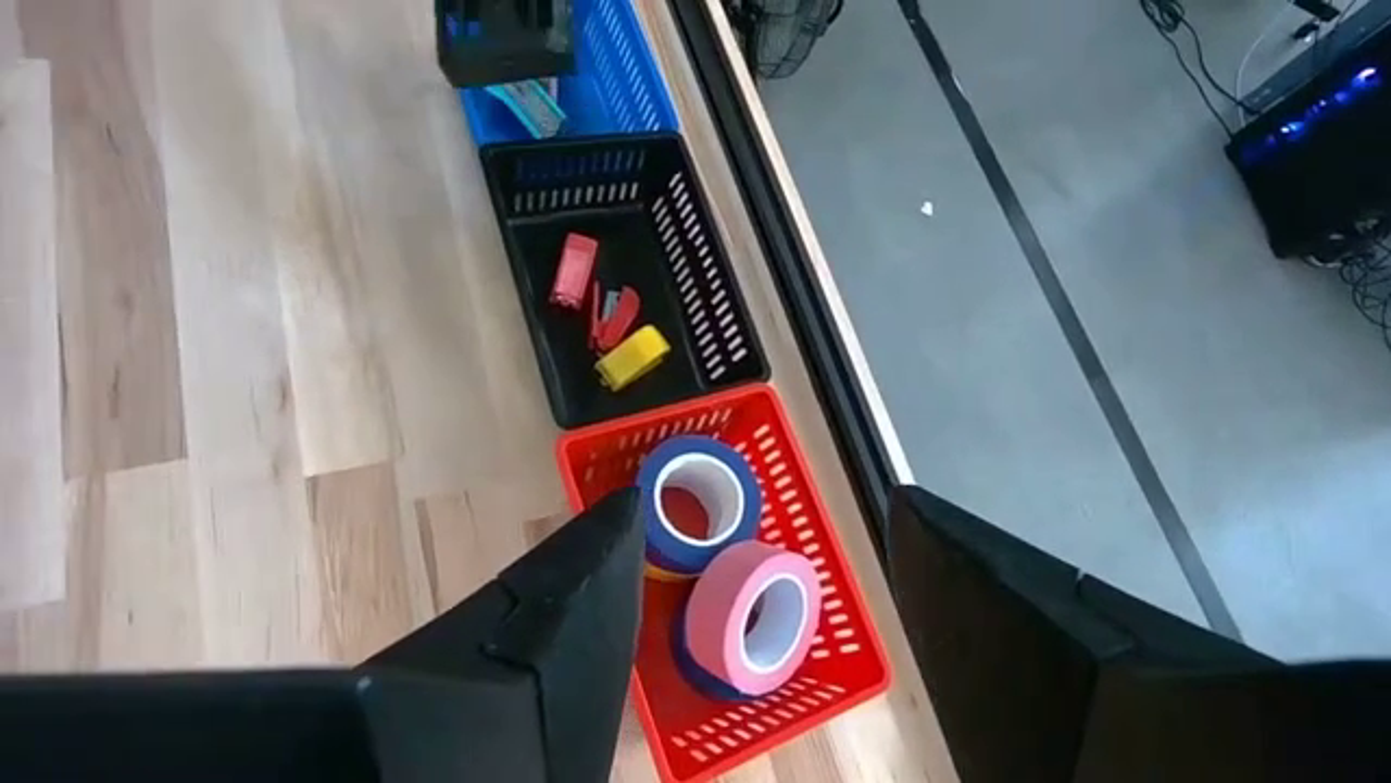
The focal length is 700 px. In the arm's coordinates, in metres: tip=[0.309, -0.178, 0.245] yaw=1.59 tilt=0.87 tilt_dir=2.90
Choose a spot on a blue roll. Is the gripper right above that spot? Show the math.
Blue roll: pixel (692, 464)
Going straight down, the gripper lands at: (568, 666)
Error right in the picture ≈ 0.045 m
Error up in the picture ≈ 0.086 m
Picture right, in the arm's axes = (cos(yaw), sin(yaw)) = (cos(1.59), sin(1.59)) = (-0.019, 1.000)
Picture up, in the arm's axes = (-sin(yaw), cos(yaw)) = (-1.000, -0.019)
Move = error right * picture right + error up * picture up = 0.045 * (-0.019, 1.000) + 0.086 * (-1.000, -0.019) = (-0.087, 0.043) m
Goal = tip + move = (0.309, -0.178) + (-0.087, 0.043) = (0.222, -0.135) m
Length of the move = sqrt((-0.087)^2 + 0.043^2) = 0.097 m
Lined up (within 0.02 m)? 0.097 >= 0.02, so no
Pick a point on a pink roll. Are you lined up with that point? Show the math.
Pink roll: pixel (750, 653)
Going straight down, the gripper lands at: (568, 666)
Error right in the picture ≈ 0.071 m
Error up in the picture ≈ 0.003 m
Picture right, in the arm's axes = (cos(yaw), sin(yaw)) = (cos(1.59), sin(1.59)) = (-0.019, 1.000)
Picture up, in the arm's axes = (-sin(yaw), cos(yaw)) = (-1.000, -0.019)
Move = error right * picture right + error up * picture up = 0.071 * (-0.019, 1.000) + 0.003 * (-1.000, -0.019) = (-0.004, 0.071) m
Goal = tip + move = (0.309, -0.178) + (-0.004, 0.071) = (0.305, -0.107) m
Length of the move = sqrt((-0.004)^2 + 0.071^2) = 0.071 m
Lined up (within 0.02 m)? 0.071 >= 0.02, so no
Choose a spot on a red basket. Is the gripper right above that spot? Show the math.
Red basket: pixel (707, 736)
Going straight down, the gripper lands at: (568, 666)
Error right in the picture ≈ 0.061 m
Error up in the picture ≈ -0.030 m
Picture right, in the arm's axes = (cos(yaw), sin(yaw)) = (cos(1.59), sin(1.59)) = (-0.019, 1.000)
Picture up, in the arm's axes = (-sin(yaw), cos(yaw)) = (-1.000, -0.019)
Move = error right * picture right + error up * picture up = 0.061 * (-0.019, 1.000) + (-0.030) * (-1.000, -0.019) = (0.029, 0.062) m
Goal = tip + move = (0.309, -0.178) + (0.029, 0.062) = (0.338, -0.116) m
Length of the move = sqrt(0.029^2 + 0.062^2) = 0.068 m
Lined up (within 0.02 m)? 0.068 >= 0.02, so no
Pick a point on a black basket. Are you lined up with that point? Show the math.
Black basket: pixel (605, 188)
Going straight down, the gripper lands at: (568, 666)
Error right in the picture ≈ -0.006 m (measured in the arm's xy plane; from this camera angle, the point appears right of the landing spot)
Error up in the picture ≈ 0.258 m
Picture right, in the arm's axes = (cos(yaw), sin(yaw)) = (cos(1.59), sin(1.59)) = (-0.019, 1.000)
Picture up, in the arm's axes = (-sin(yaw), cos(yaw)) = (-1.000, -0.019)
Move = error right * picture right + error up * picture up = -0.006 * (-0.019, 1.000) + 0.258 * (-1.000, -0.019) = (-0.258, -0.011) m
Goal = tip + move = (0.309, -0.178) + (-0.258, -0.011) = (0.051, -0.189) m
Length of the move = sqrt((-0.258)^2 + (-0.011)^2) = 0.258 m
Lined up (within 0.02 m)? 0.258 >= 0.02, so no
